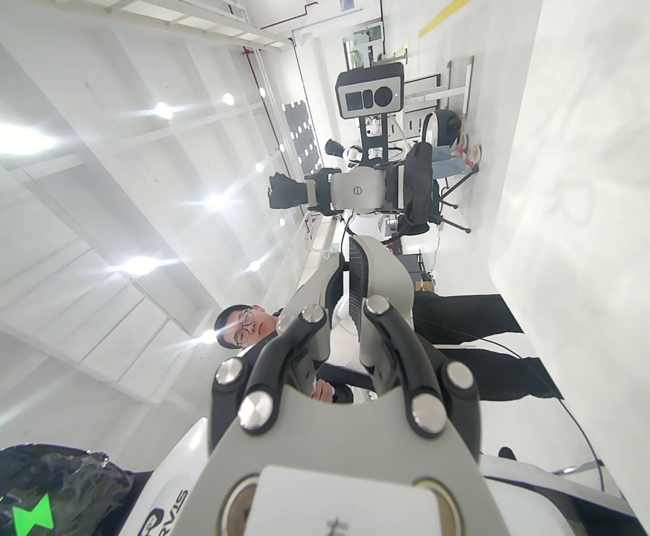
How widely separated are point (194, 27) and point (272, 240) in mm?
4018

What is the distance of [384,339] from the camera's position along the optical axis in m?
0.079

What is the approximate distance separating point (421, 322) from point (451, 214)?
2.634 metres

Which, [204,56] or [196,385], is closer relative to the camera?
[196,385]

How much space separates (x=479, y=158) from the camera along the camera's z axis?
2025mm

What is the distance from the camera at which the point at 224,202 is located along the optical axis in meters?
4.214

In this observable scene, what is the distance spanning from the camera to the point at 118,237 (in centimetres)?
292.3

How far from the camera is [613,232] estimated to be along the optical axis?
222mm

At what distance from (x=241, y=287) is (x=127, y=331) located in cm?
173.5

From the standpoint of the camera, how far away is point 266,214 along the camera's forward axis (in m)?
5.225

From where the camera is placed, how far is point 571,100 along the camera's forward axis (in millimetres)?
256

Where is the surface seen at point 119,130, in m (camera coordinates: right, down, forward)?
(-2.897, -1.540, 2.902)

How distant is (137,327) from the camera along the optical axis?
2.981 metres

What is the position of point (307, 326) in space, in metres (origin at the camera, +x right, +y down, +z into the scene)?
(-0.014, 0.028, 0.083)

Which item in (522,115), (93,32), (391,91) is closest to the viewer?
(391,91)

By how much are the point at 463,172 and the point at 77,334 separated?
14.507ft

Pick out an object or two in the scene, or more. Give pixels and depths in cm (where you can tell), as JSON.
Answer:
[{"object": "thin dark zip tie", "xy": [342, 243]}, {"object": "white table", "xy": [584, 152], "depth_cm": 24.6}]

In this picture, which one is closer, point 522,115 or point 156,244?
point 522,115
